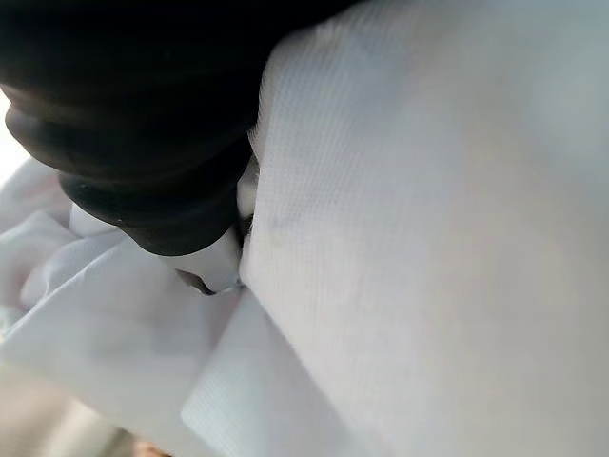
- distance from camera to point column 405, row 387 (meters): 0.071
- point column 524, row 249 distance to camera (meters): 0.056
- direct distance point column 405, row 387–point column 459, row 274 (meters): 0.031
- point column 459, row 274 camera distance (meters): 0.061
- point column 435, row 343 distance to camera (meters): 0.066
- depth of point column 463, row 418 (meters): 0.069
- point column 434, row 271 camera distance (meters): 0.062
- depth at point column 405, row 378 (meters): 0.071
